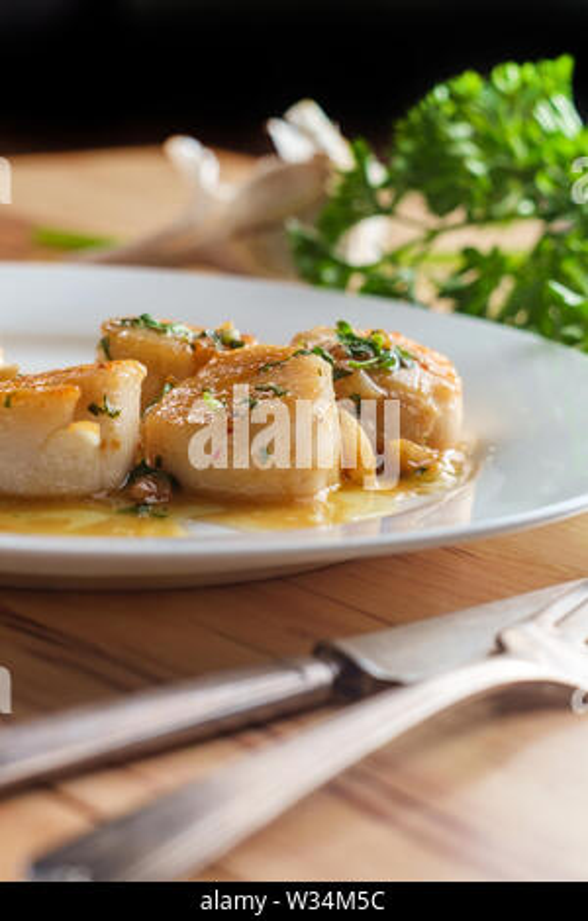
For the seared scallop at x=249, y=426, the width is 4.2 centimetres.
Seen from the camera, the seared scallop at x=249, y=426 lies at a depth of 41.0 centimetres.
